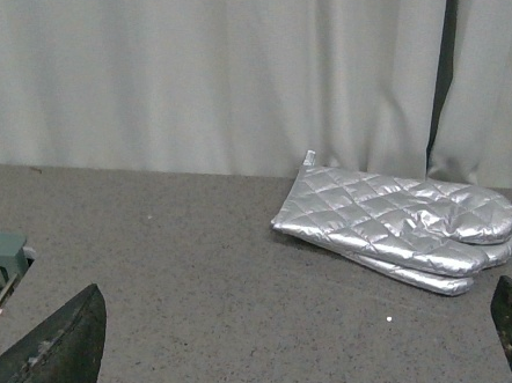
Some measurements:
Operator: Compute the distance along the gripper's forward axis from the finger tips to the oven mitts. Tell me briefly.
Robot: Around 33.8 cm to go.
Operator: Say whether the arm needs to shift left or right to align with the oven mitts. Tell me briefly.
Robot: My answer: right.
